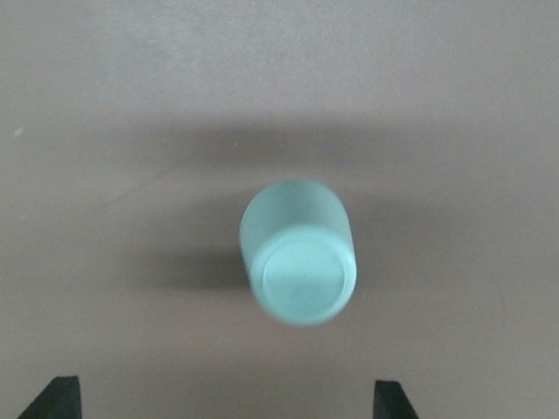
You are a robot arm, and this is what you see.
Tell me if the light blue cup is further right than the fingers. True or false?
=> True.
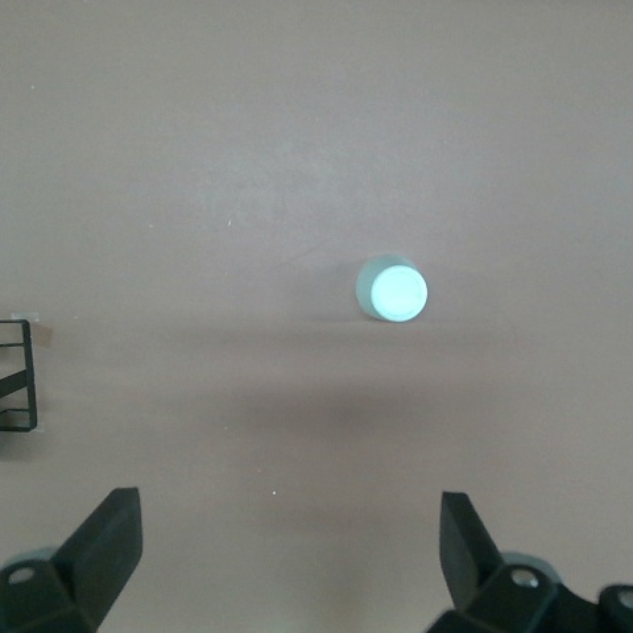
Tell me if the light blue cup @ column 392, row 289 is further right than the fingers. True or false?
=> True.
